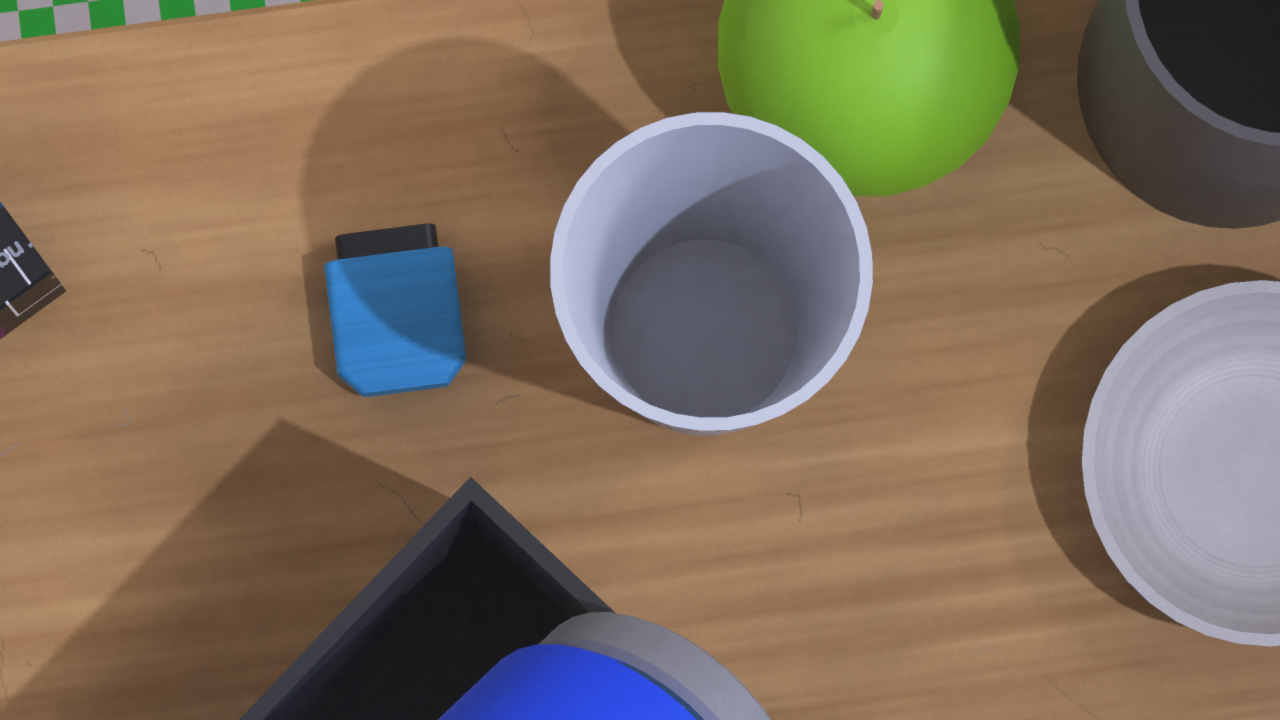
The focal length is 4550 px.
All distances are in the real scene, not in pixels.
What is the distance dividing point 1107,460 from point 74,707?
26.7cm

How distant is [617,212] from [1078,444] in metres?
0.140

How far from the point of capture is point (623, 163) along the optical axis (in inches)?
42.29

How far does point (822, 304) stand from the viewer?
3.660 ft

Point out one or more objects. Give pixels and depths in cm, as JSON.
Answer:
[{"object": "cup", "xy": [711, 272], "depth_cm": 115.7}]

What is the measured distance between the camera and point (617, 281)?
3.762 feet

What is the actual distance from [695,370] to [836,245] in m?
0.080

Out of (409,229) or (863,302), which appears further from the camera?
(409,229)

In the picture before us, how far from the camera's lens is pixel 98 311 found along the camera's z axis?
3.804 ft

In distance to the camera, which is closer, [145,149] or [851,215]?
[851,215]

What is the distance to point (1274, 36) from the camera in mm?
1167

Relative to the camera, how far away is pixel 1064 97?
1169 mm

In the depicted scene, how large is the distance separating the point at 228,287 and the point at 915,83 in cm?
18.8

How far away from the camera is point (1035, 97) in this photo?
1.168m

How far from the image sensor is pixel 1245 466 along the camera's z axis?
1.151 meters

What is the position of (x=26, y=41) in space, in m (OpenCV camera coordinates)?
(-0.158, -0.082, 1.170)

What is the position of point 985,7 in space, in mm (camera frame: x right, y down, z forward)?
(84, -86, 1111)
